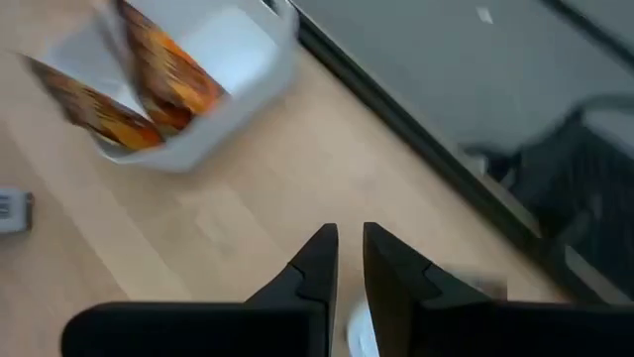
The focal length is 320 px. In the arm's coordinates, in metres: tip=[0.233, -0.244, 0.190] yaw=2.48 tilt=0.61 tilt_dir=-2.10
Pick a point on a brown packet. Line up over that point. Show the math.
Brown packet: pixel (93, 112)
Where the gripper would land: (349, 251)
Error right in the image: about -0.191 m
Error up in the image: about 0.099 m
Image right, in the arm's axes = (cos(yaw), sin(yaw)) = (cos(2.48), sin(2.48)) = (-0.789, 0.614)
Image up, in the arm's axes = (-sin(yaw), cos(yaw)) = (-0.614, -0.789)
Move = error right * image right + error up * image up = -0.191 * (-0.789, 0.614) + 0.099 * (-0.614, -0.789) = (0.090, -0.195) m
Target = tip + move = (0.233, -0.244) + (0.090, -0.195) = (0.323, -0.439) m
Distance to move = sqrt(0.090^2 + (-0.195)^2) = 0.215 m
Already lined up (within 0.02 m)? 0.215 >= 0.02, so no
